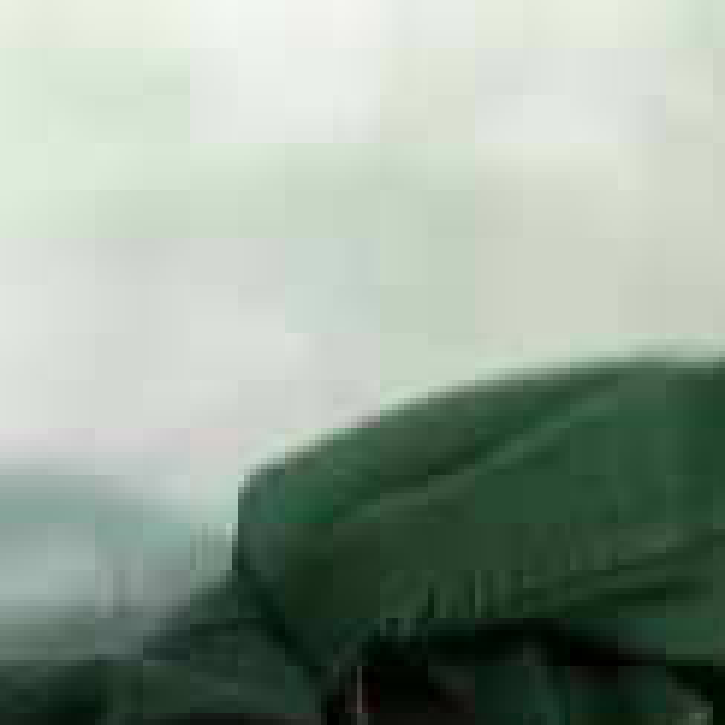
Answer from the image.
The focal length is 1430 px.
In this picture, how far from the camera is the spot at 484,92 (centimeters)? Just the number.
31.8
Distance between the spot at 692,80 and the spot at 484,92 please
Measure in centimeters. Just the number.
6.4
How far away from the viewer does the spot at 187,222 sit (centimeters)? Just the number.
27.5
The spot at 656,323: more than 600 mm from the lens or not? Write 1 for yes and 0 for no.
0
